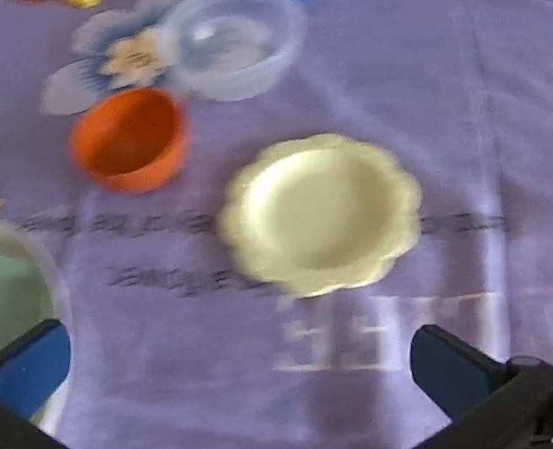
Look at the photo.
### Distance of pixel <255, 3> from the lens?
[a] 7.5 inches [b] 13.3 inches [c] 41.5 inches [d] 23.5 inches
b

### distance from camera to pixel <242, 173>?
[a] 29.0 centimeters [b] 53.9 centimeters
a

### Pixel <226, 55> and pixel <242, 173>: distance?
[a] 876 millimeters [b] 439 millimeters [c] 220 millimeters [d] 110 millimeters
d

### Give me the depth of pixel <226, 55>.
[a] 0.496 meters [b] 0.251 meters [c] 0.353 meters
c

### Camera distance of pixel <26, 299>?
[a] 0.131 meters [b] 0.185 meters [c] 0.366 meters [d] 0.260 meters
d

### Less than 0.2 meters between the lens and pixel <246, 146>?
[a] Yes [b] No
b

